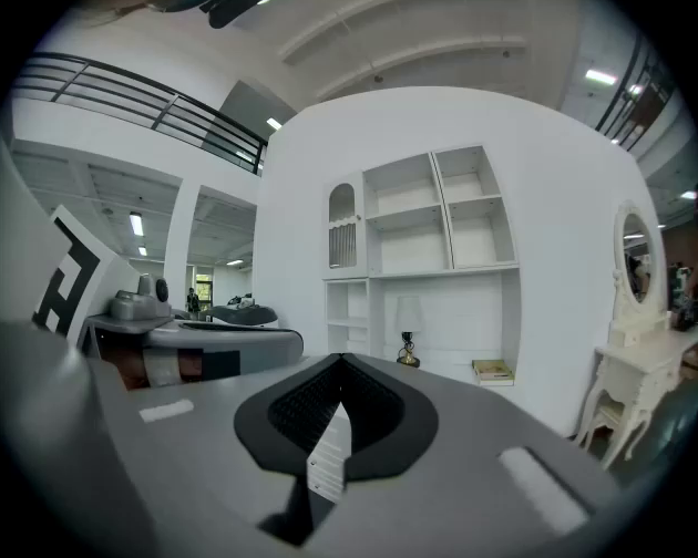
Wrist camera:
Say how far the spot at <233, 310> is from the spot at <224, 148>. (Unit: feet) Leave out the unit.

8

Judge whether the spot at <233, 310> lies more than 5.5 feet away from the camera. Answer yes or no.

no

How far does the camera sit from the lamp at <408, 352>, in feet? Leave out the unit.

3

i need the depth for the spot at <281, 219>
(Unit: feet) Leave out the unit.

5

